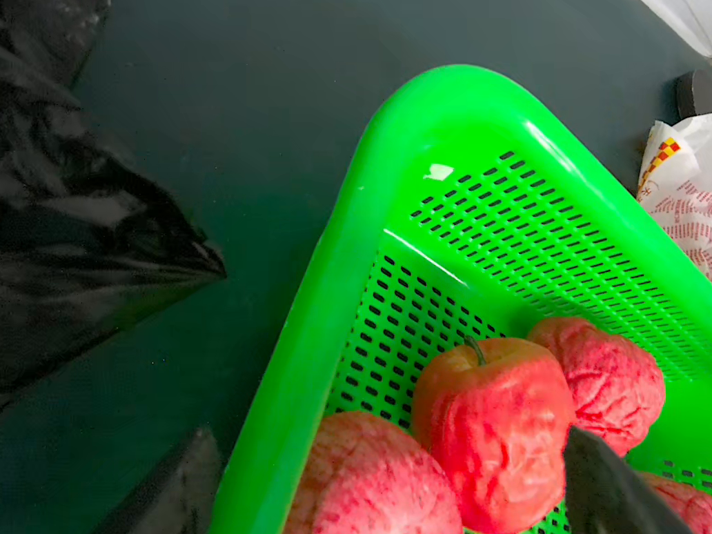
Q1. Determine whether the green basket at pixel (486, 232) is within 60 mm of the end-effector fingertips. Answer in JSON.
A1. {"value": false}

